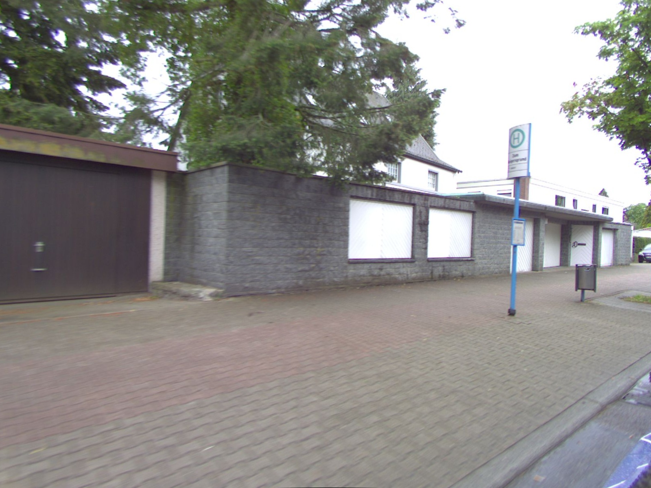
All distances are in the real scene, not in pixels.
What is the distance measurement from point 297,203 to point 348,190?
1467mm

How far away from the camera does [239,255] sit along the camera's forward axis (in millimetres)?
7502

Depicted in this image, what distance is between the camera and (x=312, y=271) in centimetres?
860

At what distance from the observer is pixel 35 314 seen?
584 centimetres

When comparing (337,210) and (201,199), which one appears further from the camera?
(337,210)

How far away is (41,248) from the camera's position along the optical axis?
7053 mm

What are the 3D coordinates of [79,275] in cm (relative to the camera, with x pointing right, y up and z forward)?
(-448, -56, 743)

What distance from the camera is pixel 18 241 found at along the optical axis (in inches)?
269

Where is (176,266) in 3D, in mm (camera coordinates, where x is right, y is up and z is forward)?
(-3156, -452, 8625)

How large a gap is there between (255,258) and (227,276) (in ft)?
2.10

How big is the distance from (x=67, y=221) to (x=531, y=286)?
1118 cm

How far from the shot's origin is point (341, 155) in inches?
317

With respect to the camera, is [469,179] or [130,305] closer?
[130,305]

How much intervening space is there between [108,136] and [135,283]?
2943mm

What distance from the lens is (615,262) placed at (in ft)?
73.4

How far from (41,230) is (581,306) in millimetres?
10611

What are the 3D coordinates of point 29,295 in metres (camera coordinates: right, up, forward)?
(-5.06, -0.85, 6.97)

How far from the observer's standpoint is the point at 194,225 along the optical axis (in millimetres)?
8215

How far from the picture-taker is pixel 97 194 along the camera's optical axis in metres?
7.57

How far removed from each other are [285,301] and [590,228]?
19413 mm

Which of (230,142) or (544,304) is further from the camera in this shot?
(544,304)

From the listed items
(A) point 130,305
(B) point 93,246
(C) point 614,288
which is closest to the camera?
(A) point 130,305

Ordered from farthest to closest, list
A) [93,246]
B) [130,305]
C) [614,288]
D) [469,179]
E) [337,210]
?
[469,179] → [614,288] → [337,210] → [93,246] → [130,305]
